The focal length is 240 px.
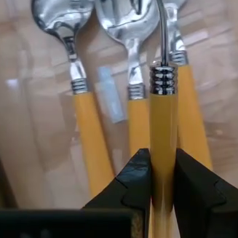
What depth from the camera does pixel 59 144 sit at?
0.578 ft

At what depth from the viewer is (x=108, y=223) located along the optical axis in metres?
0.035

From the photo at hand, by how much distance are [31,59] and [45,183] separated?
9.2cm

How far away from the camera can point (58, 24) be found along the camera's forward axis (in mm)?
165

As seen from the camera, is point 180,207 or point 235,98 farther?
point 235,98

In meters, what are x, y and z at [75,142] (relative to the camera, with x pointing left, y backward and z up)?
(0.032, -0.174, -0.017)

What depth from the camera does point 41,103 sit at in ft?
0.577

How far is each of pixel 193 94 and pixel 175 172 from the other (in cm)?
8.4

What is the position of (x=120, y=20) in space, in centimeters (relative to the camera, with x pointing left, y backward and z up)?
(-0.1, -15.7, 6.5)

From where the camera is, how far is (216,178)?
7.1 cm

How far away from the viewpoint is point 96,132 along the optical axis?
6.56 inches

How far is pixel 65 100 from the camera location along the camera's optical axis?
0.568 feet

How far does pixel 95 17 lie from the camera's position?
0.538 feet

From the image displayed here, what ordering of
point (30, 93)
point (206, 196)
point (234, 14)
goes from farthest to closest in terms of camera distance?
point (30, 93) > point (234, 14) > point (206, 196)

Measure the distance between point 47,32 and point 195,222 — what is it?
0.505 ft

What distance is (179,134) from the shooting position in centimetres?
15.3

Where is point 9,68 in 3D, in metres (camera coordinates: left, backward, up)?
(0.080, -0.177, 0.037)

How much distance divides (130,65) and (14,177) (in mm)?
120

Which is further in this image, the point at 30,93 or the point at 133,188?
the point at 30,93

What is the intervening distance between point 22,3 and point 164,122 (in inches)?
5.95

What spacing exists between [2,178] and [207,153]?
15.1cm

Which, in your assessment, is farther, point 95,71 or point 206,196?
point 95,71

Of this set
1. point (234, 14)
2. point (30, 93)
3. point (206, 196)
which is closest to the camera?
point (206, 196)
